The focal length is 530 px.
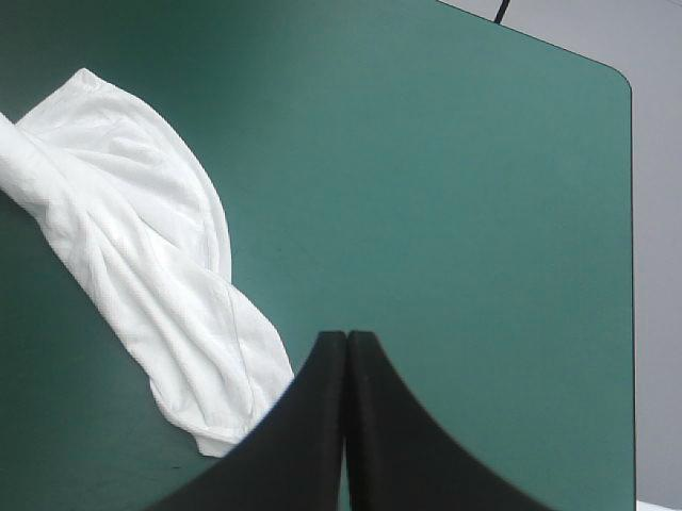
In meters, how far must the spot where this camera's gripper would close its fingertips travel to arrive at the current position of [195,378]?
0.293

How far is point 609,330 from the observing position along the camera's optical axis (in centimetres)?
49.1

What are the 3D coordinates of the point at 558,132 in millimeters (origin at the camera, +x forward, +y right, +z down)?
(588, 243, -109)

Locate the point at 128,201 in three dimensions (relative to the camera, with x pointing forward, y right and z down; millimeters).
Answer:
(435, -174, -24)

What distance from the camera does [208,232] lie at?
42.6 cm

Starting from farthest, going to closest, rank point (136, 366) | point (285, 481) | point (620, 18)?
point (620, 18) > point (136, 366) > point (285, 481)

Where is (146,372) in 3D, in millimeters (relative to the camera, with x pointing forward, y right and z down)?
(381, -139, 102)

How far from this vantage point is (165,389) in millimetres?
373

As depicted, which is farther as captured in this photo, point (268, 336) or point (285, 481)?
point (268, 336)

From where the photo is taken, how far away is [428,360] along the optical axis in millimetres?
438

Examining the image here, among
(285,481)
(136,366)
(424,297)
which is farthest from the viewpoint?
(424,297)

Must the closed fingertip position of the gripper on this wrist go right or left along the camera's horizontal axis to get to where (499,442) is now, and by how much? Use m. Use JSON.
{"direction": "right", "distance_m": 0.125}

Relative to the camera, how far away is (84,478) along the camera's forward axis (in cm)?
34.9

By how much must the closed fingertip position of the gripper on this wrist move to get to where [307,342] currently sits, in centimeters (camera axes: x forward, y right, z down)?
(29.9, -2.7, 5.7)

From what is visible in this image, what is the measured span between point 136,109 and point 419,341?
320mm

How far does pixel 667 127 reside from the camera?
2.091 feet

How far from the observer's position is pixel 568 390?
455mm

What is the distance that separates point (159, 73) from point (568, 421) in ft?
1.571

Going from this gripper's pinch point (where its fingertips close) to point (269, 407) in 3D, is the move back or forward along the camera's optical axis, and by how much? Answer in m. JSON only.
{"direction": "forward", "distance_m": 0.269}

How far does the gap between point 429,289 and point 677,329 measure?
0.251 metres

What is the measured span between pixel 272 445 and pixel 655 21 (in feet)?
2.797

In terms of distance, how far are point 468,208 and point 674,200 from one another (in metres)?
0.252

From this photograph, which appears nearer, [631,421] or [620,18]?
[631,421]

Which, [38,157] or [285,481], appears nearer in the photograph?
[285,481]

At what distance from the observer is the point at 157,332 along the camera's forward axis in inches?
14.96

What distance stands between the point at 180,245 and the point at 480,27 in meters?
0.447

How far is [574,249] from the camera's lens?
1.716ft
